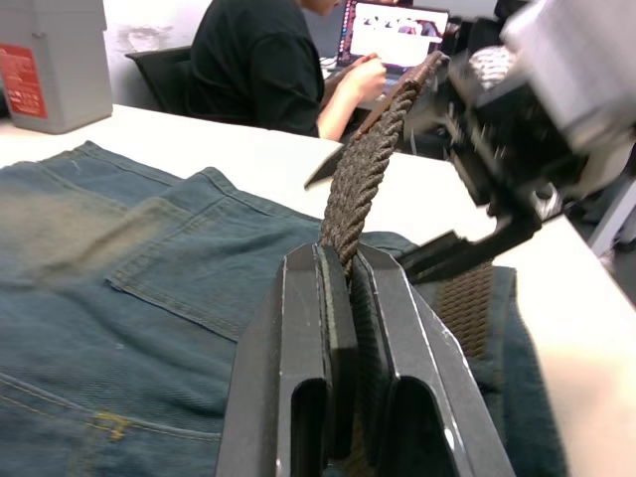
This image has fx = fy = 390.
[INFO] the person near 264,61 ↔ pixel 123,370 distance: 70.3cm
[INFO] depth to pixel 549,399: 23.4cm
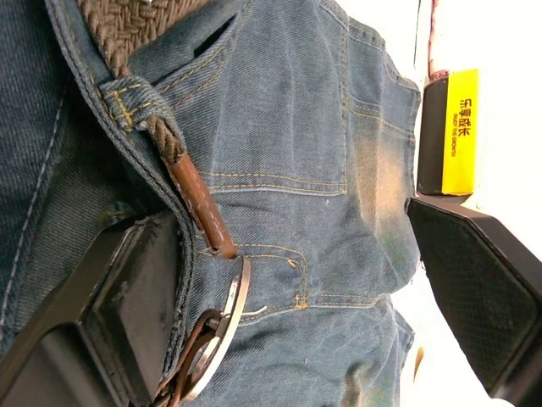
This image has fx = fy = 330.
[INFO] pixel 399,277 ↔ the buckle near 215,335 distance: 26.5cm
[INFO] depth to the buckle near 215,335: 10.2cm
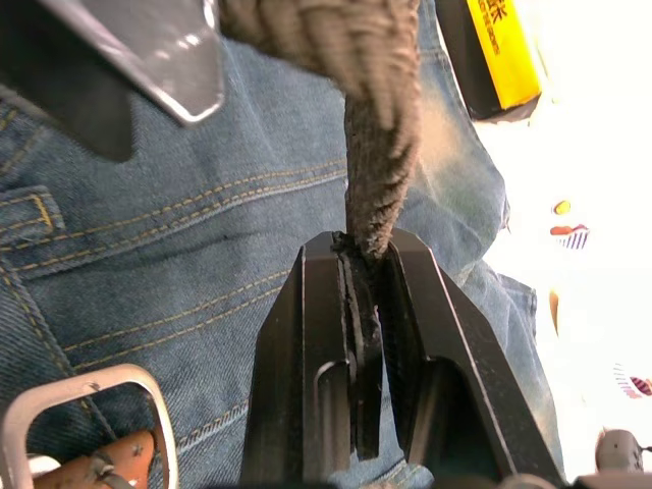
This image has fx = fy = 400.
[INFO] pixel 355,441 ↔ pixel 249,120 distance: 16.1cm
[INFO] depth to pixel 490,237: 32.7cm
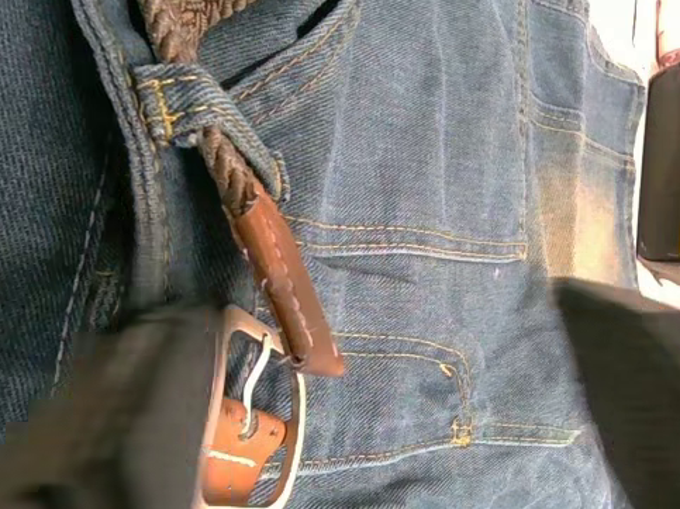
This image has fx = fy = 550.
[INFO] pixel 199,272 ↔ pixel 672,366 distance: 8.6cm
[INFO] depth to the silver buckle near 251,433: 12.1cm
